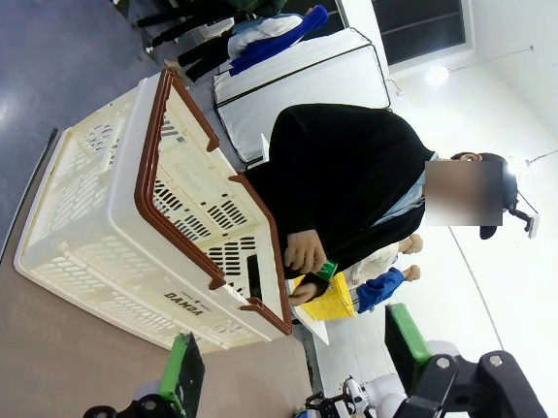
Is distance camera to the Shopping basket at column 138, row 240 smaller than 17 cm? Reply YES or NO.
NO
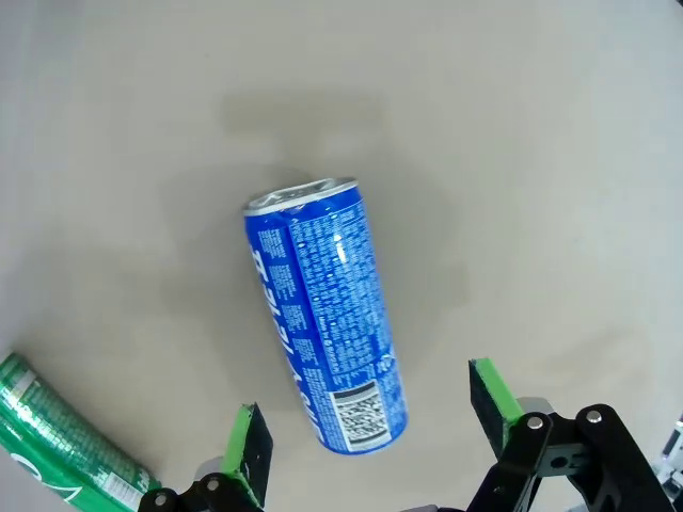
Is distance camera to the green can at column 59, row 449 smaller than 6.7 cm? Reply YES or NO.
NO
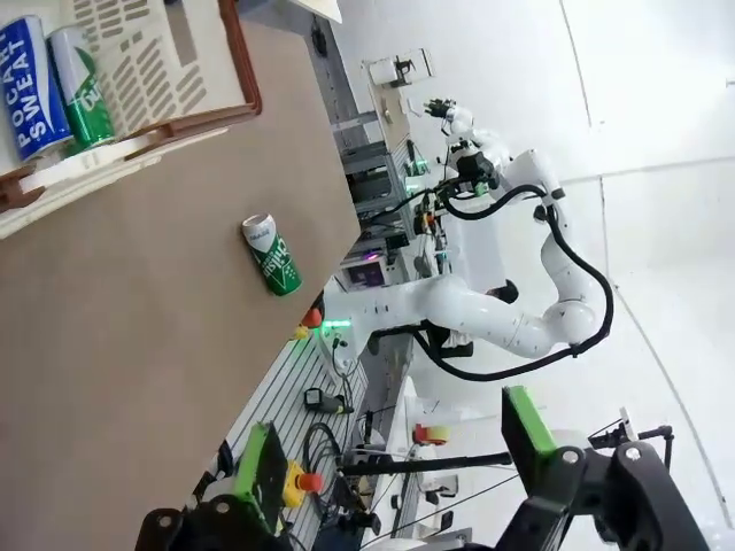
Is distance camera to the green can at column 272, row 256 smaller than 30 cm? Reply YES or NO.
NO
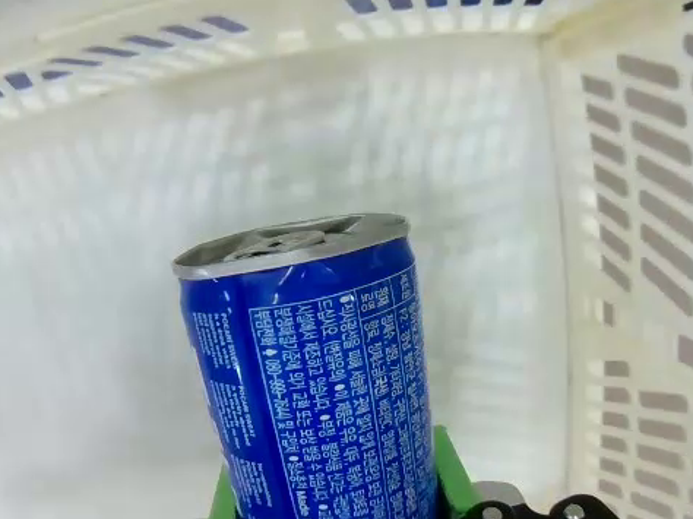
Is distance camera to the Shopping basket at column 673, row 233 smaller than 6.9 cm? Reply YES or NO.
NO
